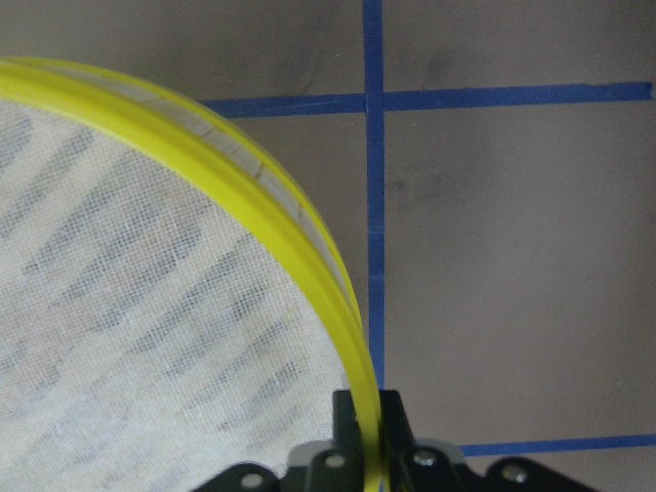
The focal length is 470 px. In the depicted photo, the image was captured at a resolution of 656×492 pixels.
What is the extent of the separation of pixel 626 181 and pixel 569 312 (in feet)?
0.285

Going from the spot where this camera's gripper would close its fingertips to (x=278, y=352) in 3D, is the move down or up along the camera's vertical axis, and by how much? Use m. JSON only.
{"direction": "up", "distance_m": 0.024}

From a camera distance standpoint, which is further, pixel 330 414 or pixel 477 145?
pixel 477 145

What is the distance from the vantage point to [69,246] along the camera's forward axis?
0.500 feet

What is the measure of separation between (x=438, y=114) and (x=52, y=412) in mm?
226

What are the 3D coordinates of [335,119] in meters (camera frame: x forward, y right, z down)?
(0.261, 0.001, -0.068)

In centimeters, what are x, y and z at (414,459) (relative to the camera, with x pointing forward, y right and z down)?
(11.2, 1.9, 5.2)

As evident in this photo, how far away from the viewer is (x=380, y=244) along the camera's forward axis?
0.285m

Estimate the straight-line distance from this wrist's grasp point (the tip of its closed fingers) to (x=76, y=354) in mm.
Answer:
103

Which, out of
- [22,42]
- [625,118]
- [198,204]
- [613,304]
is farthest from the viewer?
[613,304]

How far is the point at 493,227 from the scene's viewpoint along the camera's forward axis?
0.929 feet

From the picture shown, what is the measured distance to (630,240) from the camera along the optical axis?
0.947 ft

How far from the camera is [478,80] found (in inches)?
10.10

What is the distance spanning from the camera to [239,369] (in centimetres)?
16.2

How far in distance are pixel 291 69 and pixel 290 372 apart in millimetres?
165

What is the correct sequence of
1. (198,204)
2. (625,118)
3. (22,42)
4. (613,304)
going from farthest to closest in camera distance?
(613,304) → (625,118) → (22,42) → (198,204)

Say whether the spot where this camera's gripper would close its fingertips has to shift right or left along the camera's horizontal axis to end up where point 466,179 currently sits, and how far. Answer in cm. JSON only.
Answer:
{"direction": "right", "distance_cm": 6.6}

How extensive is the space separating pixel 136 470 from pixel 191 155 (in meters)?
0.139

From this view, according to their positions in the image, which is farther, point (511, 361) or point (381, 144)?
point (511, 361)

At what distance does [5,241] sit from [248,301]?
0.080 meters

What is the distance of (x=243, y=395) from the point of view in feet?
0.542

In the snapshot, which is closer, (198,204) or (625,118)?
(198,204)

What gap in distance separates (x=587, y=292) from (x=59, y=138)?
296 millimetres

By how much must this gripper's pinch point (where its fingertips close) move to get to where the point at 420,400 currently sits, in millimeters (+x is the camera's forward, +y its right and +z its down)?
(161, 48, 47)

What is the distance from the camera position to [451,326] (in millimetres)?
304

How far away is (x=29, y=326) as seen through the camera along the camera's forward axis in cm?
16.1

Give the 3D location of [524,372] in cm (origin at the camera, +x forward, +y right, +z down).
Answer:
(31.6, 12.7, 8.7)
